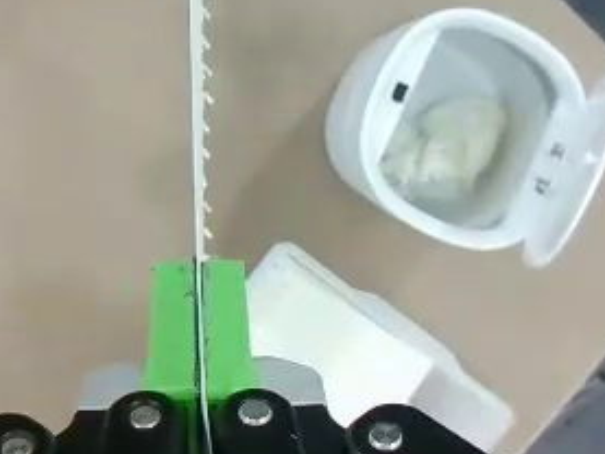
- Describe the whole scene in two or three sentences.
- A gripper with black jointed parts and green fingertips reaches in from the bottom of the view, above a plain tan surface. A thin white strip with small teeth along one edge extends up from between the fingertips. To the right are an open white container with a crumpled pale wad inside and, below it, a pale, roughly rectangular object.
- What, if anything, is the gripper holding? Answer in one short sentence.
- It is holding a thin white strip with small teeth along one edge.
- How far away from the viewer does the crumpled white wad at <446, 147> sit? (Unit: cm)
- 54.5 centimetres
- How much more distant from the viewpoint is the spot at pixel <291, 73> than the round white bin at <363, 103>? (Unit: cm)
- 11.4 centimetres
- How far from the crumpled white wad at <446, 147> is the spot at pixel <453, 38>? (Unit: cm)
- 7.6 centimetres
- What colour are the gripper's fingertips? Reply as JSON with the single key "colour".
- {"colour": "green"}
